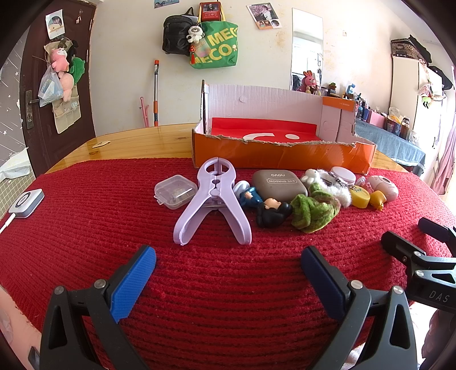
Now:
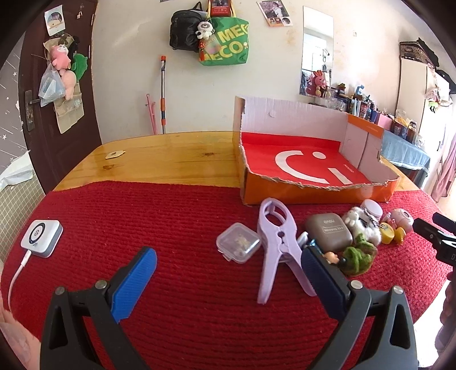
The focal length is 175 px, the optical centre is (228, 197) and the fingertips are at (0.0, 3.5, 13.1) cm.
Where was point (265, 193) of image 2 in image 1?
[212, 153]
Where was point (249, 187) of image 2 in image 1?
[197, 148]
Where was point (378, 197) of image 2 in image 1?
[351, 165]
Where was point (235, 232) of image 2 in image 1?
[172, 181]
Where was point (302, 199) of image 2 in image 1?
[254, 161]
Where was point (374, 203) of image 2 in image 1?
[346, 170]
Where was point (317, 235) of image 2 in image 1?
[259, 185]
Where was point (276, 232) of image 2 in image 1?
[211, 180]
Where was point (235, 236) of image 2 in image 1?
[171, 184]
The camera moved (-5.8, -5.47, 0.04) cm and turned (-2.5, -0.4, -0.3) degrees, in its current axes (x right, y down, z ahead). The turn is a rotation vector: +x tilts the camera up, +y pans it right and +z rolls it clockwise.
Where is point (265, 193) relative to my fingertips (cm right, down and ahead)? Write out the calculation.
Match in image 1: (212, 153)
Lens distortion: small
Corrected for the turn = (212, 153) rotated by (2.5, 0.4, 0.3) degrees = (213, 145)
Parallax in x = 213 − 265 = -52 px
Pixels from centre = 213 − 228 = -15 px
Depth = (focal length × move right − pixels from centre × move ahead) ÷ parallax = (175 × (-5.8) − (-15) × 0.04) ÷ (-52) = (-1015 − (-0.6)) ÷ (-52) = -1014.4 ÷ (-52) = 19.5 cm
Right of the camera = (x − centre x) × depth ÷ focal length = (265 − 228) × 19.5 ÷ 175 = 4.1 cm
Down from the camera = (y − centre y) × depth ÷ focal length = (193 − 197) × 19.5 ÷ 175 = -0.4 cm
Offset = (right, down, depth) − fingertips = (4.1, -0.4, 19.5) − (0.0, 3.5, 13.1) = (4.1, -3.9, 6.4) cm
If I closed now, would that point be between the fingertips? no
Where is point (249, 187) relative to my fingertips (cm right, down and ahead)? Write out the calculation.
Match in image 1: (197, 148)
Lens distortion: small
Corrected for the turn = (197, 148) rotated by (2.5, 0.4, 0.3) degrees = (198, 140)
Parallax in x = 198 − 249 = -51 px
Pixels from centre = 198 − 228 = -30 px
Depth = (focal length × move right − pixels from centre × move ahead) ÷ parallax = (175 × (-5.8) − (-30) × 0.04) ÷ (-51) = (-1015 − (-1.2)) ÷ (-51) = -1013.8 ÷ (-51) = 19.9 cm
Right of the camera = (x − centre x) × depth ÷ focal length = (249 − 228) × 19.9 ÷ 175 = 2.4 cm
Down from the camera = (y − centre y) × depth ÷ focal length = (187 − 197) × 19.9 ÷ 175 = -1.1 cm
Offset = (right, down, depth) − fingertips = (2.4, -1.1, 19.9) − (0.0, 3.5, 13.1) = (2.4, -4.6, 6.8) cm
If I closed now, would that point be between the fingertips? no
